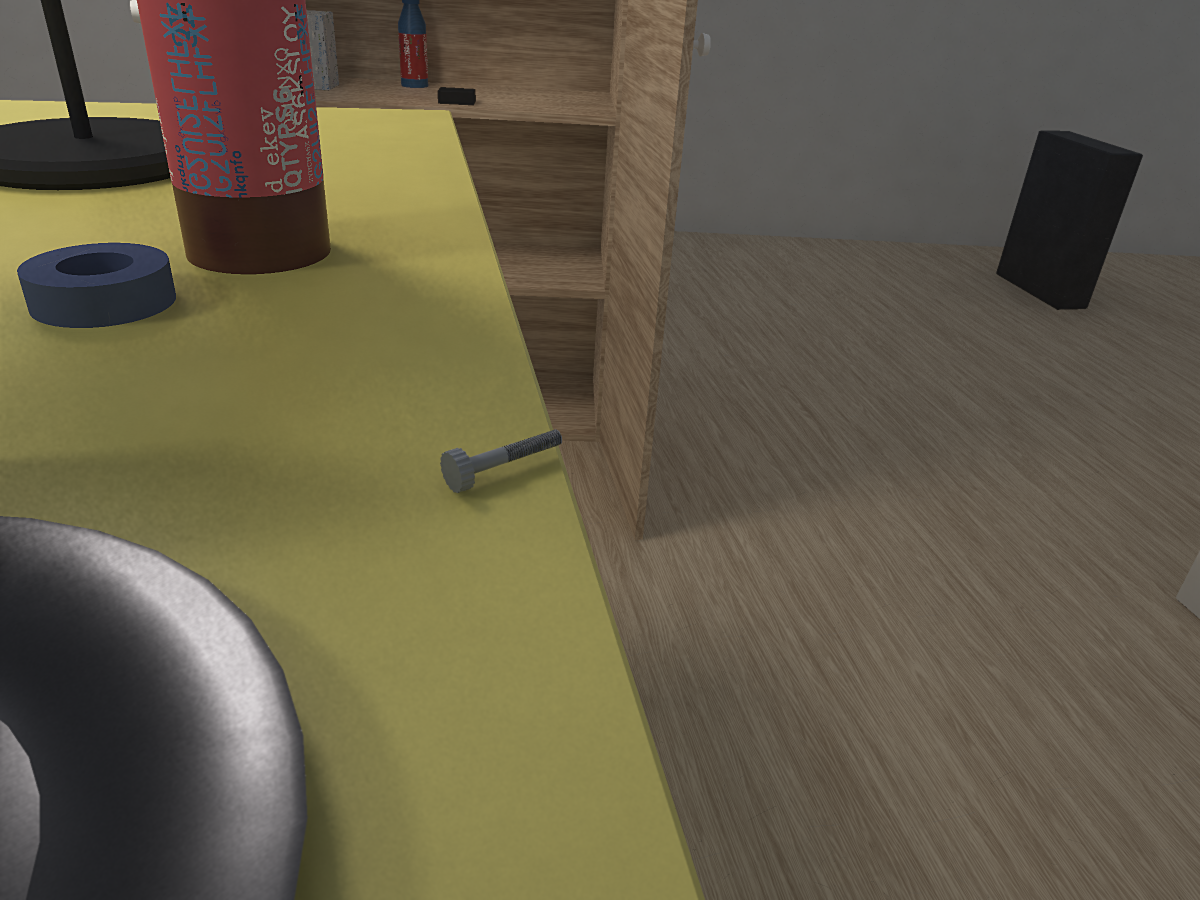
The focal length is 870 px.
Q: what depth is the bolt @ (465, 466) at
A: Its depth is about 28.4 cm.
Q: what depth is the surface at (414, 24) at
A: Its depth is about 153.9 cm.
Q: what depth is the surface at (1030, 853) at
A: Its depth is about 101.5 cm.
Q: what depth is the surface at (710, 811) at
A: Its depth is about 103.9 cm.
Q: what depth is the surface at (226, 805) at
A: Its depth is about 17.1 cm.
Q: what depth is the surface at (238, 730) at
A: Its depth is about 18.6 cm.
